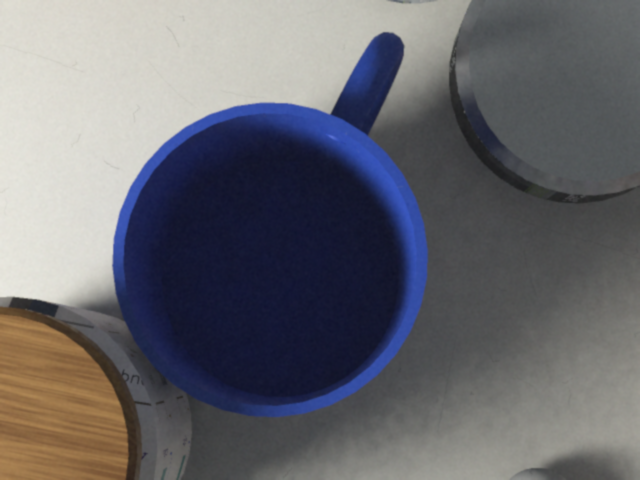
Question: what depth is the mug at pixel (274, 251) at
(Unit: mm) A rough figure will do. Just the number.
Answer: 538

Question: Please tell me the depth of the surface at (49, 347) as seen from the camera. (Unit: mm) A rough figure will do. Just the number.
Answer: 403

Question: depth from camera for the surface at (283, 55)
(Unit: mm) A rough figure will do. Just the number.
Answer: 547

Question: checking depth order, the surface at (226, 396) or the surface at (353, 474) nearer the camera?
Answer: surface at (226, 396)

Question: How far is the surface at (167, 152) located from the surface at (226, 396)? (Unit: mm) A rough figure will do. Just the number.
Answer: 71

